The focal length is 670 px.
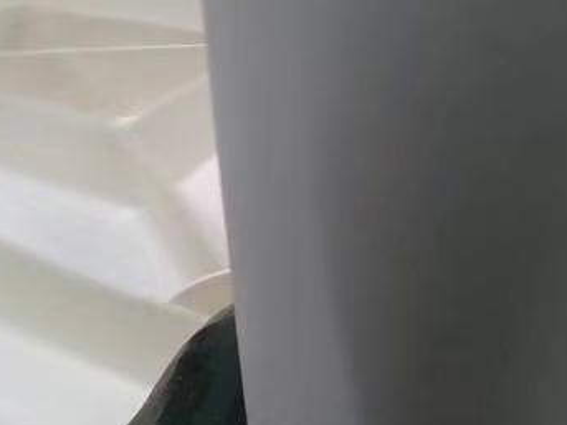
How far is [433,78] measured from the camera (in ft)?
0.159

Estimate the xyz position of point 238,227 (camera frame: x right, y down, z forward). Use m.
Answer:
(-0.004, 0.001, 0.057)

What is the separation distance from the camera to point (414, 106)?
50mm

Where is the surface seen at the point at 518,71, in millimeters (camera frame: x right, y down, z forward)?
(17, -10, 47)

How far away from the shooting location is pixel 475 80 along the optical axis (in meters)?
0.048

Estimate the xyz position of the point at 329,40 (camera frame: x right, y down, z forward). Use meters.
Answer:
(0.004, -0.013, 0.050)

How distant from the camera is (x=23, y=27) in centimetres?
37.0

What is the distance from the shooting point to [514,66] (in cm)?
4.7

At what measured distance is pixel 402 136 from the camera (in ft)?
0.167

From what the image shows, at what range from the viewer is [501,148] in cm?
4.9

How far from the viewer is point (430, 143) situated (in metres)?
0.050

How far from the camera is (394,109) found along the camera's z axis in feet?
0.165
